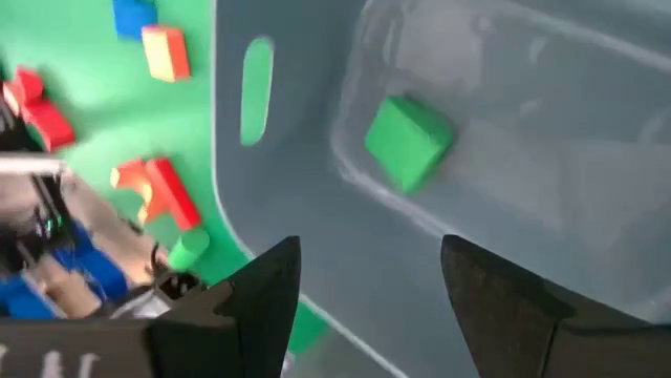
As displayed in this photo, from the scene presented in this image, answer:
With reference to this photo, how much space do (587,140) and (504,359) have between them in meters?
0.10

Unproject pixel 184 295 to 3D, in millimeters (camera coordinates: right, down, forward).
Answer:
(-182, 124, 401)

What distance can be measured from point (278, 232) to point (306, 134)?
0.176 feet

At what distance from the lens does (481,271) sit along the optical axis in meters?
0.08

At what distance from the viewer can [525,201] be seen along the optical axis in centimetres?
15.4

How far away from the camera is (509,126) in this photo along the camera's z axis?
145 mm

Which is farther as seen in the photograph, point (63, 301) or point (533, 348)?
point (63, 301)

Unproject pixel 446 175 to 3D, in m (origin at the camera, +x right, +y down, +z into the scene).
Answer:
(0.055, -0.008, 0.172)

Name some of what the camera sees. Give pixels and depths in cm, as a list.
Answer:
- green block [409, 142]: 14.8 cm

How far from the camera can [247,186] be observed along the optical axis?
6.45 inches

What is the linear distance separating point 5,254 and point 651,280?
2.897 ft

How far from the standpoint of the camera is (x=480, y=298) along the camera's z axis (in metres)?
0.08

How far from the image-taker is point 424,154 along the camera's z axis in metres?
0.15

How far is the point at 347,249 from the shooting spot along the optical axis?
17.5 centimetres

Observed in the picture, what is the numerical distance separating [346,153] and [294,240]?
10.7cm

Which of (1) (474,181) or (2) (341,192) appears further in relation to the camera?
(2) (341,192)

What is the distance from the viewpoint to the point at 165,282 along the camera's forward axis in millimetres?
409

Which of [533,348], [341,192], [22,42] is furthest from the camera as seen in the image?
[22,42]
